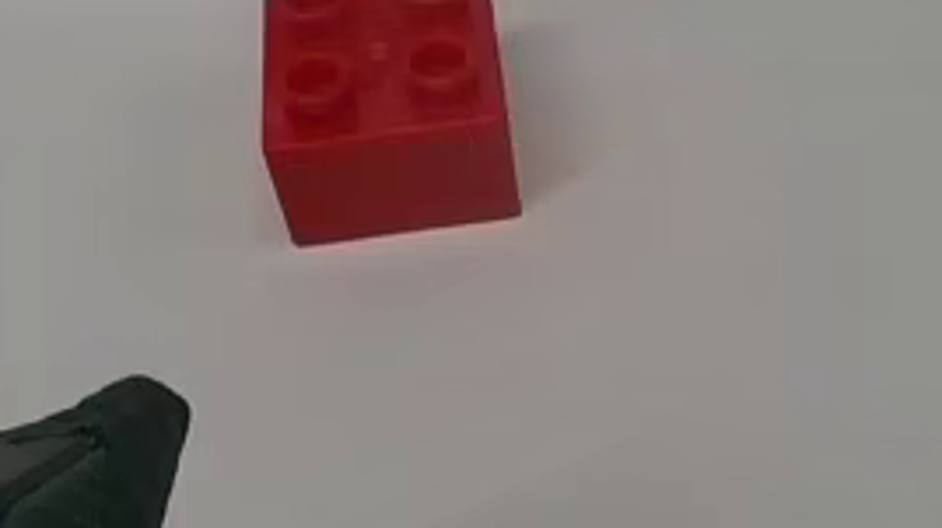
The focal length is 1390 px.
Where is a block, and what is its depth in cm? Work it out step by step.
Position in the image: (386, 99)
Edges: (266, 118), (505, 84)
Span in the image = sqrt((505 - 266)^2 + (118 - 84)^2) = 241 px
Real span ≈ 3.0 cm
Distance from the camera = focal length * real span / span in the image = 1390 * 3.0 / 241 = 17.3 cm
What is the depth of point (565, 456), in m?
0.160
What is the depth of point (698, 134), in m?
0.191
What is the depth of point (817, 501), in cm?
15.2
